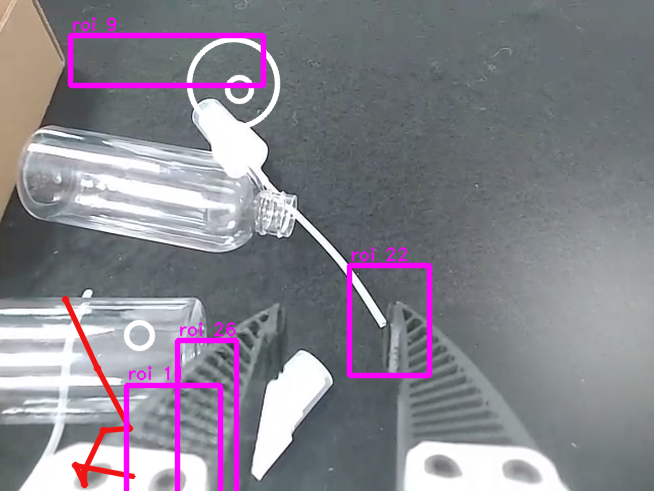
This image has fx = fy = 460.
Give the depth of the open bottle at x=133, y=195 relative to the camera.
7.6in

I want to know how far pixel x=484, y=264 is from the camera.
8.0in

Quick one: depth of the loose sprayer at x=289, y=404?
6.5in

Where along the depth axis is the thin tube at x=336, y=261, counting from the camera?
7.9in

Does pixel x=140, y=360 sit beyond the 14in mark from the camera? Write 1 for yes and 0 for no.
0

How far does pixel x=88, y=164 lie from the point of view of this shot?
7.6in

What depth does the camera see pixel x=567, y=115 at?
9.9in

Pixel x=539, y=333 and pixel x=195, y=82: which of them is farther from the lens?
Pixel x=195, y=82

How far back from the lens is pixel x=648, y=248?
8.2in

